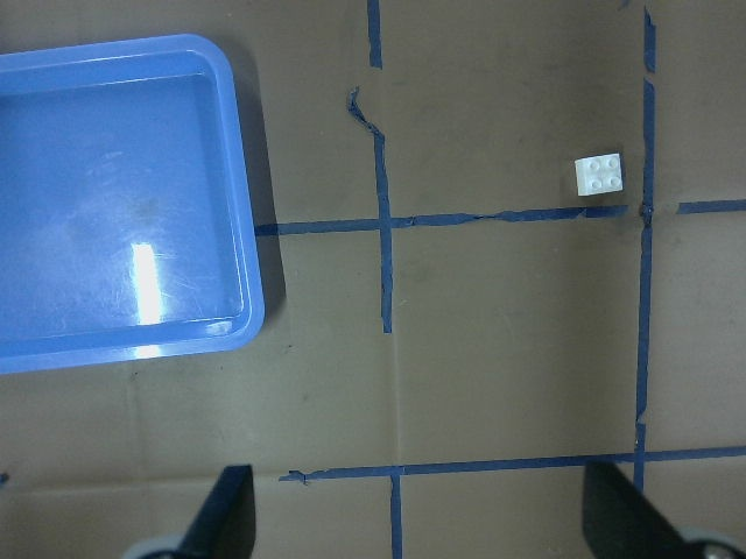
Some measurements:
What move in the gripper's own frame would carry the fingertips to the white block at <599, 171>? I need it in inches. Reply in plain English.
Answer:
The TCP reaches the white block at <599, 171> after a tool-frame translation of 7.1 inches right, 4.8 inches up and 12.3 inches forward.
